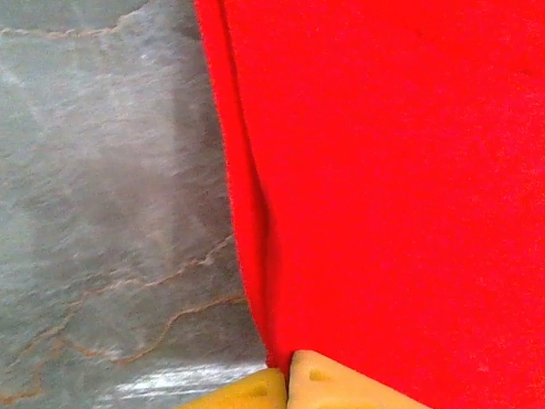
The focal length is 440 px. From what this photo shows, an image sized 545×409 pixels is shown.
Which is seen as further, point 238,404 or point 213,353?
point 213,353

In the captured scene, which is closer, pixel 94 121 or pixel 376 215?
pixel 94 121

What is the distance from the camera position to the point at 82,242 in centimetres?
12.8

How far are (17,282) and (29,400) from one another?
0.034m

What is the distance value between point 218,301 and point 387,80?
97 mm

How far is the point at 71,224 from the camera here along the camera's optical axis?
0.127 metres

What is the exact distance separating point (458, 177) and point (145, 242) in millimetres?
116

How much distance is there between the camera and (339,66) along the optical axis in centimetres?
15.0

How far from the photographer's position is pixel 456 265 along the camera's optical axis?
163 mm

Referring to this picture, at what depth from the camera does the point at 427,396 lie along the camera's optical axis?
15.6cm

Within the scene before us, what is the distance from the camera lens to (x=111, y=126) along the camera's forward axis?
0.430ft

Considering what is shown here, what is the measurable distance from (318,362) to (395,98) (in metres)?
0.104

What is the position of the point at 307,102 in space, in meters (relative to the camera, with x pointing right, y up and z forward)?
(0.012, 0.034, 0.147)

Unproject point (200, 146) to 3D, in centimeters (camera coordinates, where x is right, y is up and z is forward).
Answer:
(-2.3, 1.9, 14.2)

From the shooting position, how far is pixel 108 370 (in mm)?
131

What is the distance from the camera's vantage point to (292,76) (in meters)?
0.146

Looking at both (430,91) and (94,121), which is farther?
(430,91)

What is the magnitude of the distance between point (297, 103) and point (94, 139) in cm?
6.5

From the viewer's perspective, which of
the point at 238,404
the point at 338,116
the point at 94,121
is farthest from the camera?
the point at 338,116

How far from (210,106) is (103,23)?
0.039 meters

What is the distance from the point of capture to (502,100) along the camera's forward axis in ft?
0.563

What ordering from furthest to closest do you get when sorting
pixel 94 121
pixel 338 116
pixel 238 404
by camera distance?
1. pixel 338 116
2. pixel 94 121
3. pixel 238 404

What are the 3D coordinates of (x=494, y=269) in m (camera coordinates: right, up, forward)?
(0.088, -0.026, 0.169)
